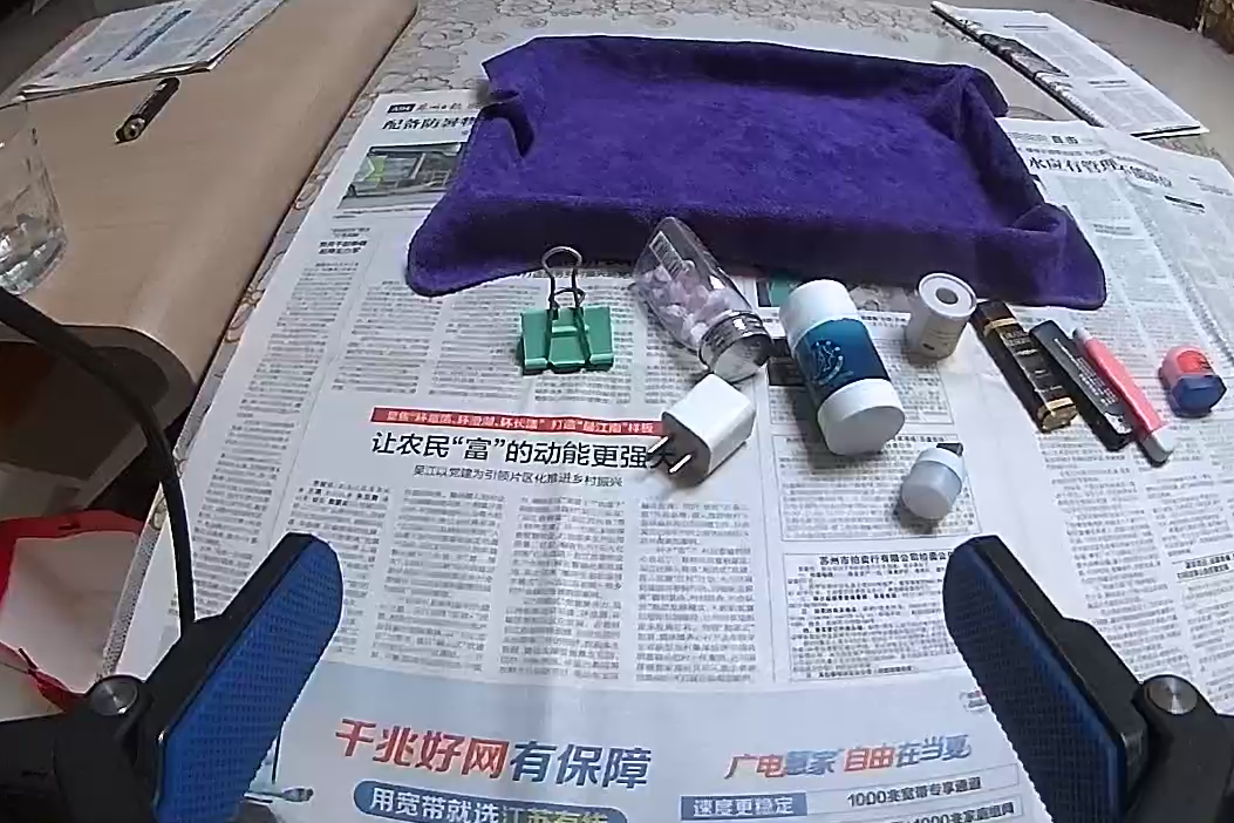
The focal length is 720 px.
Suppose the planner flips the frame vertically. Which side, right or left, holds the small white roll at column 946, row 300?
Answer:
right
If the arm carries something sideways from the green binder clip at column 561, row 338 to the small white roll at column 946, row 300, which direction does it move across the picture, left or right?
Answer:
right
